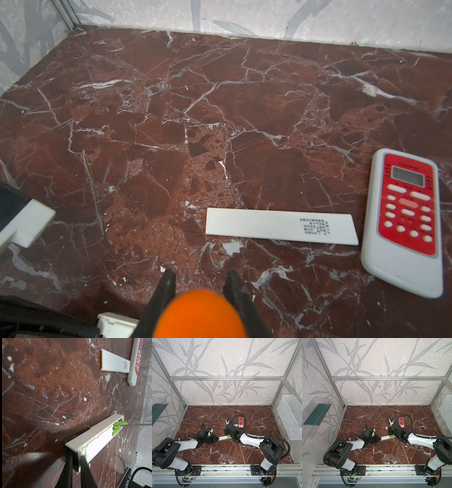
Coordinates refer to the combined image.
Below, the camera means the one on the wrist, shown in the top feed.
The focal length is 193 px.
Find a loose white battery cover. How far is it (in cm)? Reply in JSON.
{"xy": [281, 226], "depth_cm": 20.6}
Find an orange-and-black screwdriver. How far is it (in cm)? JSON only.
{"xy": [198, 314], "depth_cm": 6.3}
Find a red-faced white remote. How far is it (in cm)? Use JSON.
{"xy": [405, 221], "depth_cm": 18.2}
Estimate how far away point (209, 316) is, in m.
0.062
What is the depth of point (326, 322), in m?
0.168
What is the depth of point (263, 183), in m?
0.236
